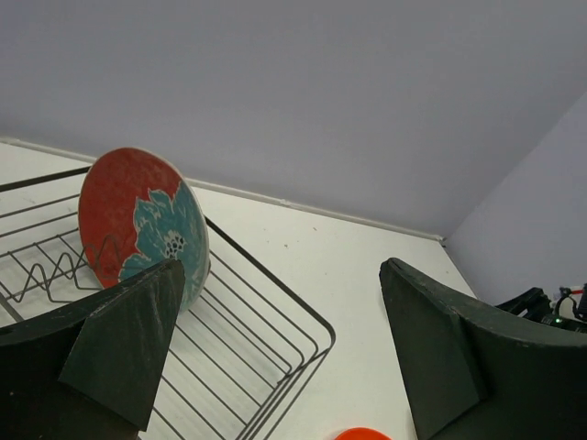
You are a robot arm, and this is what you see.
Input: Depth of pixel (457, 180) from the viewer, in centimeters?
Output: I'd estimate 94.1 centimeters.
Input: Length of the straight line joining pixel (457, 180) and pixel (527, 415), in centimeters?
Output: They're about 97.0 centimeters apart.
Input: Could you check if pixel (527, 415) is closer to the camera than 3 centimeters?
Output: no
